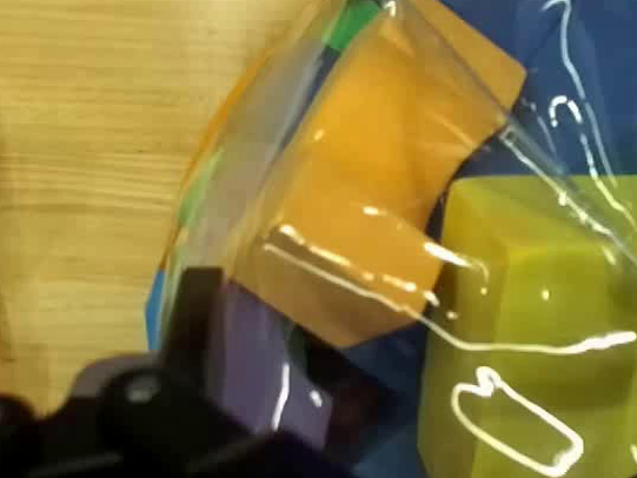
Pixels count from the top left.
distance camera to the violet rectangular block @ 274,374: 194mm
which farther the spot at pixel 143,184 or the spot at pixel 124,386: the spot at pixel 143,184
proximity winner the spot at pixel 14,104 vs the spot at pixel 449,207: the spot at pixel 449,207
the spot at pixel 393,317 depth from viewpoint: 186mm
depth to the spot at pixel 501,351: 175mm
